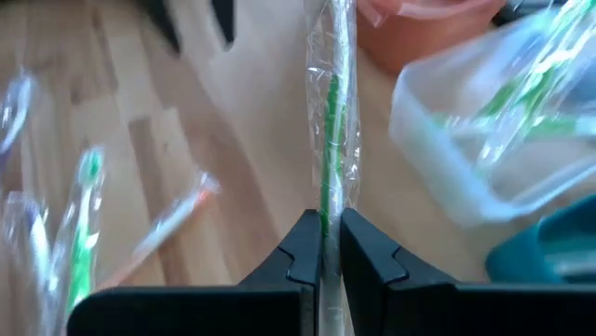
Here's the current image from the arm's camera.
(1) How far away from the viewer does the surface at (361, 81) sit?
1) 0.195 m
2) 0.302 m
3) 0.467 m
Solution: 2
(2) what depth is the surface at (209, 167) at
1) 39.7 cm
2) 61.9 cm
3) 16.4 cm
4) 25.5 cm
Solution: 4
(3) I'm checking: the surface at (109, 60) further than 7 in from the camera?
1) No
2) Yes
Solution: 2
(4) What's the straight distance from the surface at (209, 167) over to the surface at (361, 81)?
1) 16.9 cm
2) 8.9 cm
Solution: 1
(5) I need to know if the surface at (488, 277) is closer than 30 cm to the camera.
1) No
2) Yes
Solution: 2
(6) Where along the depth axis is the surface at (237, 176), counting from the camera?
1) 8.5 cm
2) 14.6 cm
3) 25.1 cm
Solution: 3
